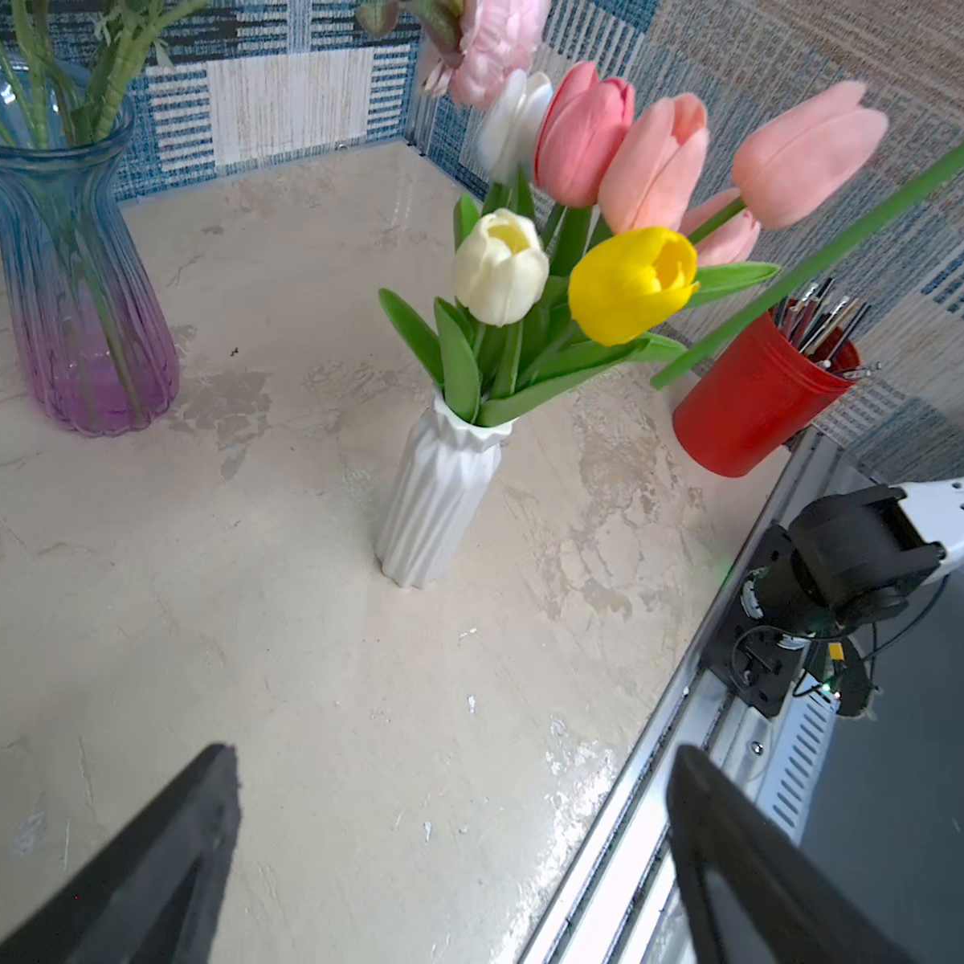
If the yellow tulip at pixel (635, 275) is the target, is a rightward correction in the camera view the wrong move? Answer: No.
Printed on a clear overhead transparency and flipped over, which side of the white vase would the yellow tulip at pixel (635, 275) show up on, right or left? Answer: Left.
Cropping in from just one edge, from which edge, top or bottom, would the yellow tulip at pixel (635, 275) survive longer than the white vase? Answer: Bottom.
